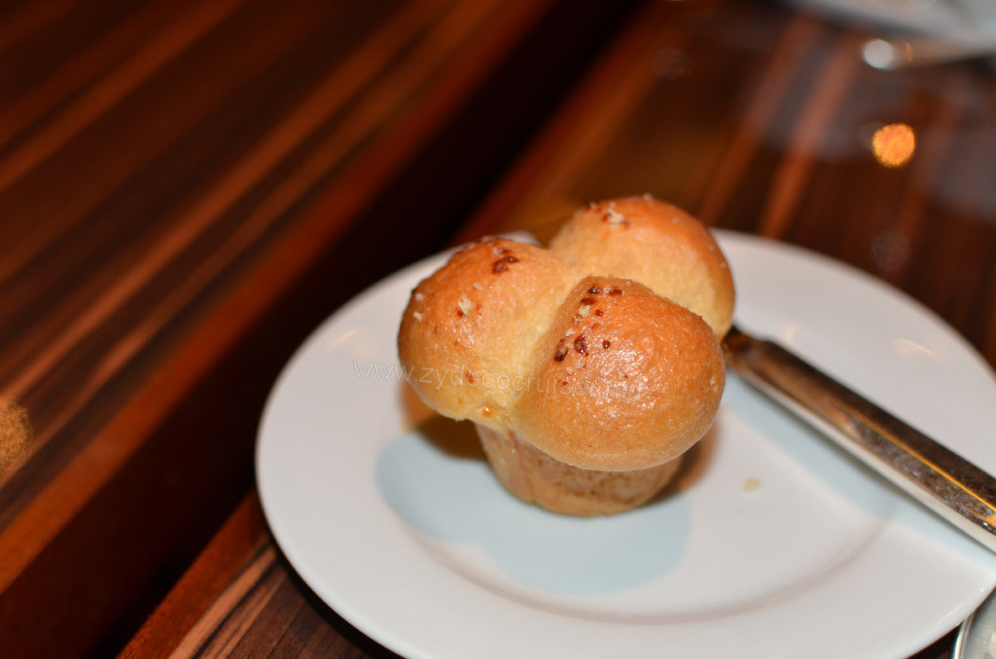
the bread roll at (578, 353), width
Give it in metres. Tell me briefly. About 0.068 meters.
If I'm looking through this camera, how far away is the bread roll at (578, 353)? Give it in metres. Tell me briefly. Estimated at 0.241 meters.
